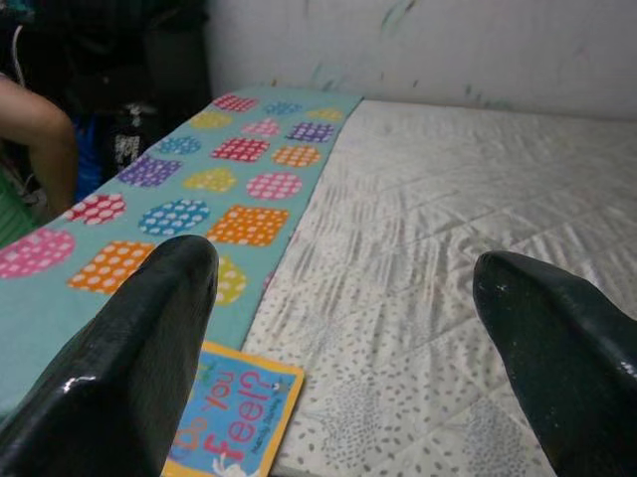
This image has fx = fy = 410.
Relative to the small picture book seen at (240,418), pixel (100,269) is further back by 0.222 m.
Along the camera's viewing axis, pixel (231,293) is 0.617 m out.
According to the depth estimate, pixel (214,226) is 0.777 m from the camera.
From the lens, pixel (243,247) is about 0.718 m away.
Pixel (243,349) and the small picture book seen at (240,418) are 0.107 m apart.
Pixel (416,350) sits 0.530 m from the camera.
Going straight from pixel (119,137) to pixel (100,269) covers 0.807 m.
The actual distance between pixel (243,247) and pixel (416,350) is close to 0.349 m.
